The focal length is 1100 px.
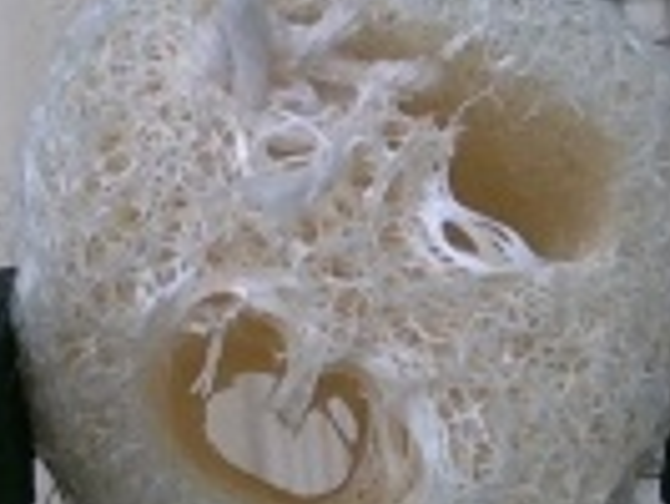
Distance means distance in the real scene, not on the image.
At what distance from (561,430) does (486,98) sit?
0.03m

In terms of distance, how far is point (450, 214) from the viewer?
0.09m

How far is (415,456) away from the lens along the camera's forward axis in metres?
0.08

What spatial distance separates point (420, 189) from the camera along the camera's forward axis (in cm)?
8.5

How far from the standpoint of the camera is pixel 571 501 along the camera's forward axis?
8.5 centimetres

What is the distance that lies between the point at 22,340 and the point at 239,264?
0.76 inches

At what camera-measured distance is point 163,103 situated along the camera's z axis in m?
0.08

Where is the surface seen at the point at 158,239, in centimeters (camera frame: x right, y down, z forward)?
(-1.4, -0.1, 8.3)

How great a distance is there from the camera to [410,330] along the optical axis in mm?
84

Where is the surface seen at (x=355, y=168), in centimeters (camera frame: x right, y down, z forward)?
(0.1, -0.6, 8.5)

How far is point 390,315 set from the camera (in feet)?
0.28

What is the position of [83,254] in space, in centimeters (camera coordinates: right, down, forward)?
(-2.0, 0.0, 8.4)

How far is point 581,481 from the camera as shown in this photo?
3.37 inches

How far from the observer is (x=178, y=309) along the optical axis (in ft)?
0.27

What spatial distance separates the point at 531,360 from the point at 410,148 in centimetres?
1.9

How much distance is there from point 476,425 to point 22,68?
0.701ft
